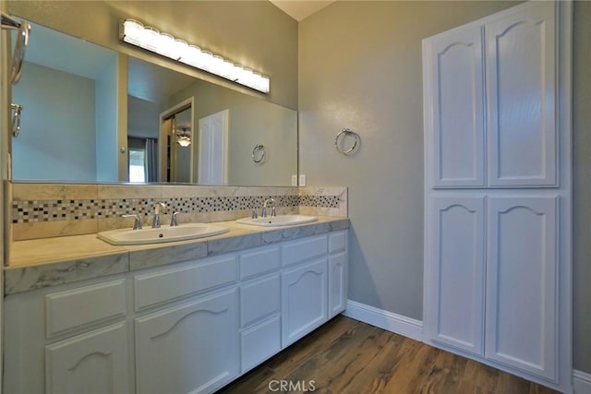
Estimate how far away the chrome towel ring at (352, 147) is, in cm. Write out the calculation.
Opposite edges: (347, 128), (347, 156)
Actual size ~ 22.0 cm
Size in the image = 156 - 128 = 28 px
Focal length ~ 280 px
Depth = focal length * actual size / size in the image = 280 * 22.0 / 28 = 220.0 cm
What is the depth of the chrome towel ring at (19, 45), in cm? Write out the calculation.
Opposite edges: (3, 12), (16, 82)
Actual size ~ 20.5 cm
Size in the image = sqrt((16 - 3)**2 + (82 - 12)**2) = 71 px
Depth = focal length * actual size / size in the image = 280 * 20.5 / 71 = 80.8 cm
